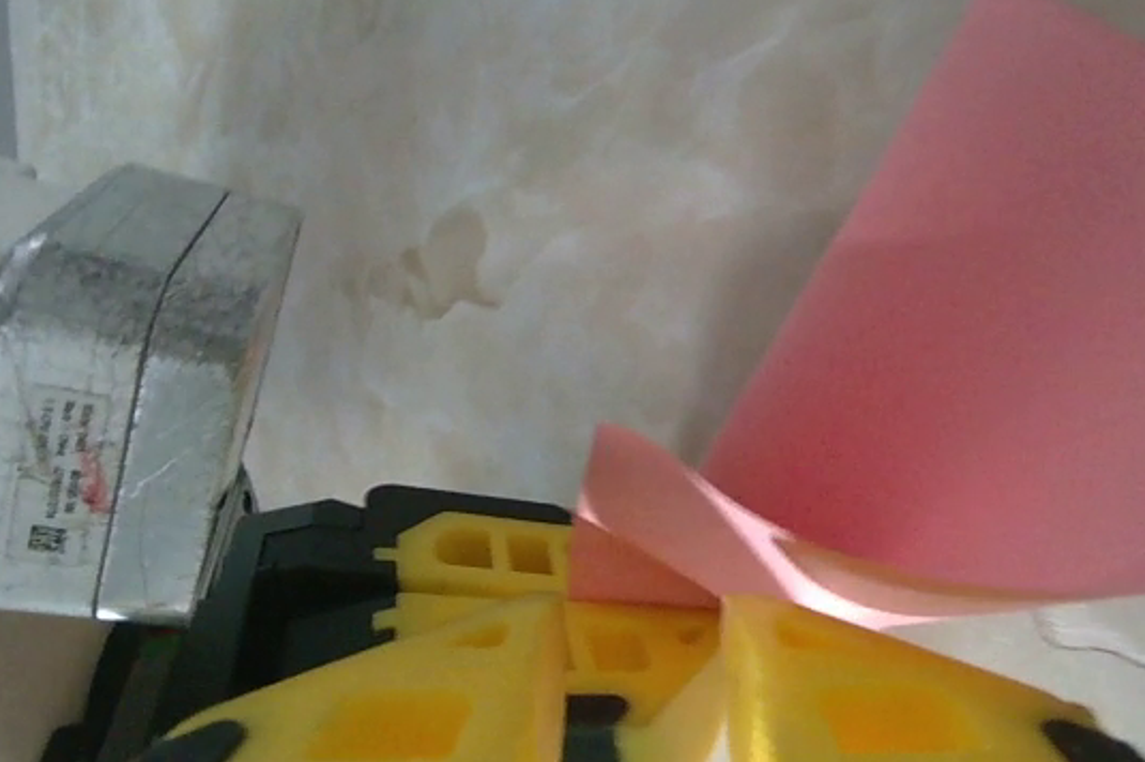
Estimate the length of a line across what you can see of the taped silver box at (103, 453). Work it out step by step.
Actual size ≈ 5.4 cm
Edges: (72, 614), (159, 171)
Apparent size = √((159 − 72)² + (614 − 171)²) = 451 px
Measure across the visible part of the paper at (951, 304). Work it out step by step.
Actual size ≈ 8.5 cm
Edges: (951, 43), (951, 617)
Apparent size = 617 − 43 = 574 px
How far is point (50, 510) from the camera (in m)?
0.090
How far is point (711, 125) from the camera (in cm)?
15.6
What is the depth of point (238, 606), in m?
0.122
